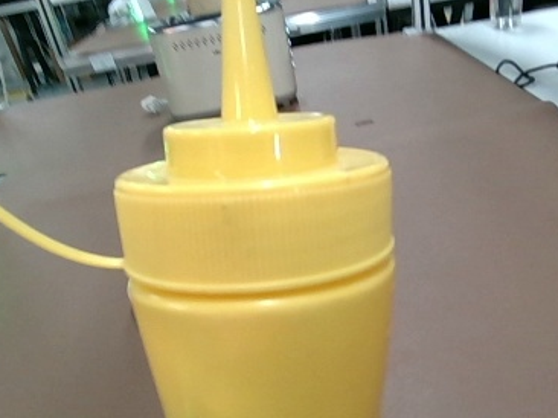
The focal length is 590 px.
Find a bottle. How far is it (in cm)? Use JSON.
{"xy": [258, 232], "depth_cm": 9.4}
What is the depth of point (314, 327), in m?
0.102
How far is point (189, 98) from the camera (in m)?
1.075
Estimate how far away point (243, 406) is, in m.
0.108
